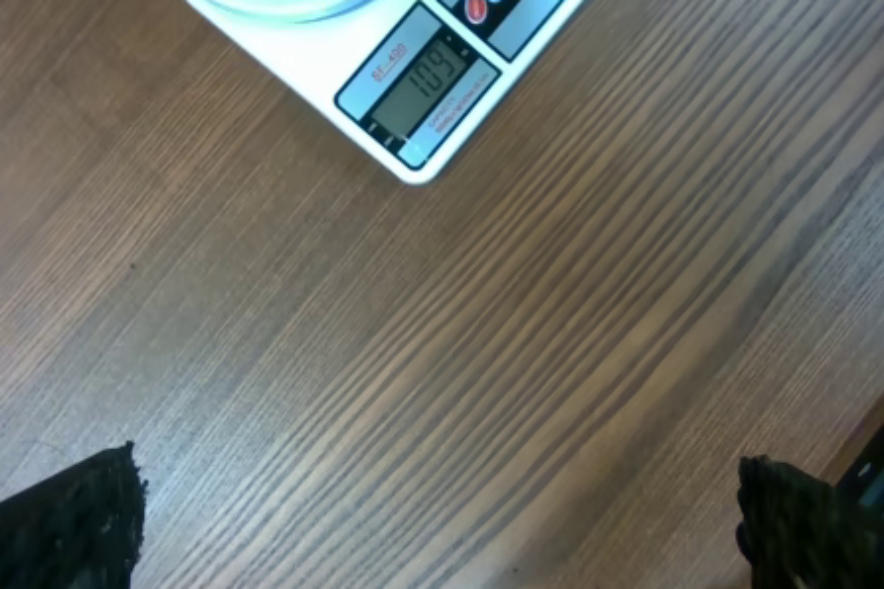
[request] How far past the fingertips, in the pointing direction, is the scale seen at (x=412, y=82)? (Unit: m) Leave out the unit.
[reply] 0.254
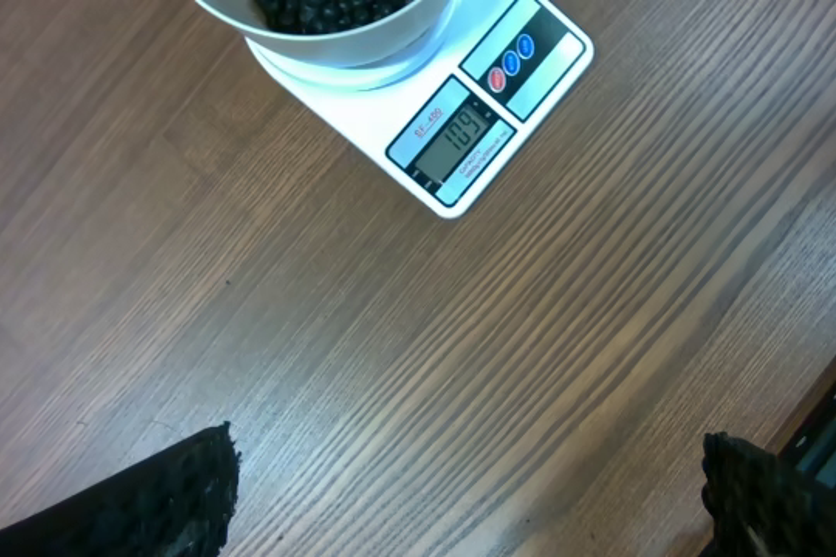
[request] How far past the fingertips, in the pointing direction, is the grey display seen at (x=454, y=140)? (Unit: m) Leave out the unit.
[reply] 0.254
